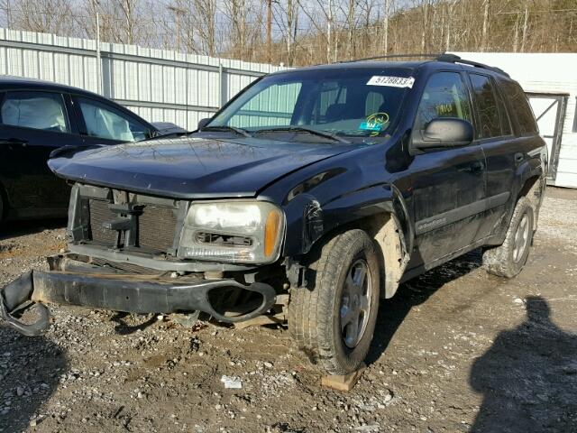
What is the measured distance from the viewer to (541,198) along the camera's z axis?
6160 millimetres

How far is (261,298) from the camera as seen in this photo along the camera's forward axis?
9.89 ft

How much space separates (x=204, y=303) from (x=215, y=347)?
47.6 inches

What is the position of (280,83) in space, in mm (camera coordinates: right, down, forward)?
(-63, -1093, 4621)

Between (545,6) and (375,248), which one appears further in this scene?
(545,6)

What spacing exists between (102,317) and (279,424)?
1857mm

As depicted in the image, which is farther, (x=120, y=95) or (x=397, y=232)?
(x=120, y=95)

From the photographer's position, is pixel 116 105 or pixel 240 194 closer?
pixel 240 194

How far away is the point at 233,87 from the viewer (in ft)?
52.9

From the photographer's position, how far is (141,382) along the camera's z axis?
328cm

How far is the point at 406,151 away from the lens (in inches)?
144

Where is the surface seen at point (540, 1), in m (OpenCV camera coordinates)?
(12.90, -11.00, 28.78)

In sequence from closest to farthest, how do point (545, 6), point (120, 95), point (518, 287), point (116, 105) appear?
point (518, 287) < point (116, 105) < point (120, 95) < point (545, 6)

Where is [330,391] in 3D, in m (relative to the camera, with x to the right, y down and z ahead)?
(0.24, 1.00, 3.22)

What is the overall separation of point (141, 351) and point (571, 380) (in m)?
2.73

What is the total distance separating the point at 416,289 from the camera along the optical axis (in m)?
5.25

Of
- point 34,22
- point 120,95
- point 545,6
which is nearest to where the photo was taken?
point 120,95

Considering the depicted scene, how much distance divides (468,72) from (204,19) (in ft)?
70.8

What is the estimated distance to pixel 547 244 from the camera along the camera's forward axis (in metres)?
7.58

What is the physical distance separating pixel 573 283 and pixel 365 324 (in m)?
3.30

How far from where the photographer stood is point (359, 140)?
11.7 ft

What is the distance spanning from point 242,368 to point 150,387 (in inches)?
22.6

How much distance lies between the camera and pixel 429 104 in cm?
406
